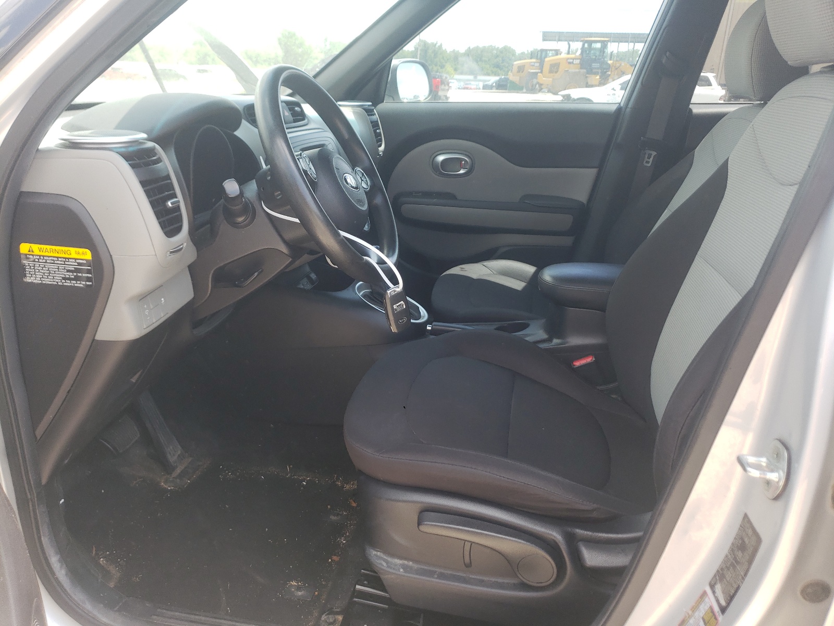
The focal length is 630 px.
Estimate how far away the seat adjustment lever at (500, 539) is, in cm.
86.6
